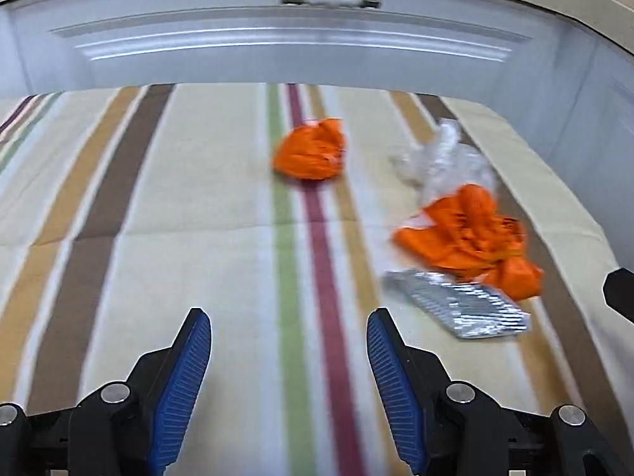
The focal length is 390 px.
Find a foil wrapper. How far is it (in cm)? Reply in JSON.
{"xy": [473, 311], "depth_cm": 18.2}
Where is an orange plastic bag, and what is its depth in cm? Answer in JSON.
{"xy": [311, 151], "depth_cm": 24.6}
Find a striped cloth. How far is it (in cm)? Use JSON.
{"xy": [37, 243], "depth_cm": 21.5}
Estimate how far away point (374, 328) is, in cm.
11.3
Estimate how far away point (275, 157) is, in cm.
26.6
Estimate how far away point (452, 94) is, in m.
0.534
